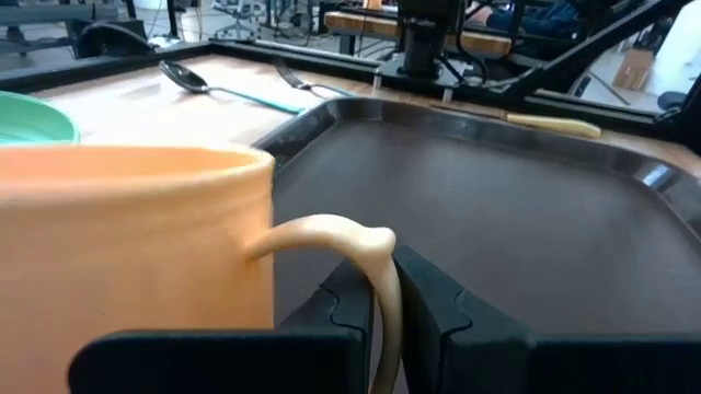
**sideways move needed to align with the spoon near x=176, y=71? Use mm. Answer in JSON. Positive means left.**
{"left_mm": 227}

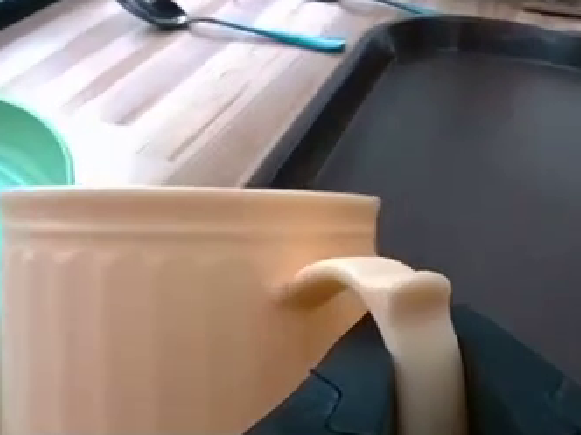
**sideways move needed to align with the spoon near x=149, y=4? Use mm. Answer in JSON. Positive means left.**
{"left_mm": 194}

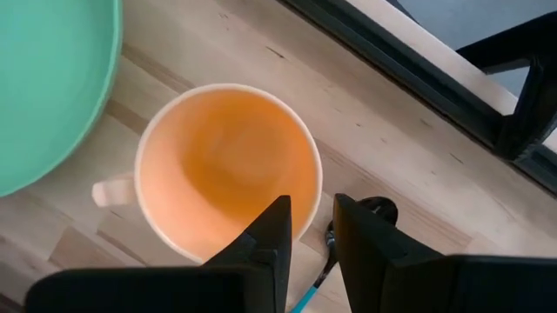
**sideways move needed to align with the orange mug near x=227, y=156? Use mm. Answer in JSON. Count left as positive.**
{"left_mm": 48}

